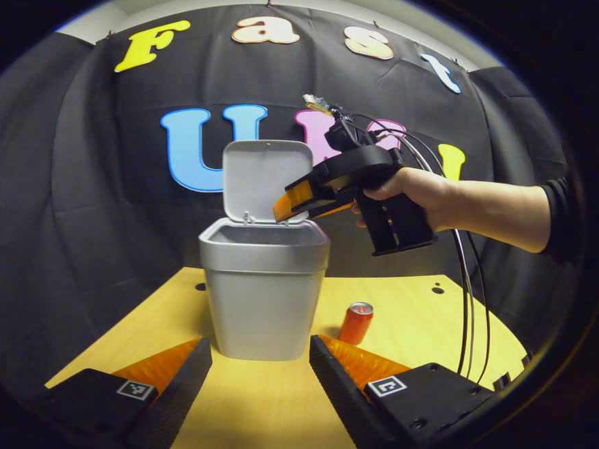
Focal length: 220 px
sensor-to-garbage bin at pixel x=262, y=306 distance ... 0.335 metres
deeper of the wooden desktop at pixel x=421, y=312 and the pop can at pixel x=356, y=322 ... the wooden desktop
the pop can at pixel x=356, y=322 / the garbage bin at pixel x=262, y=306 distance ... 0.233 metres
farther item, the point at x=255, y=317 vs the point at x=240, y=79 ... the point at x=240, y=79
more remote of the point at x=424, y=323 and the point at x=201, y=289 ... the point at x=201, y=289
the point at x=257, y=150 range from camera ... 0.436 metres
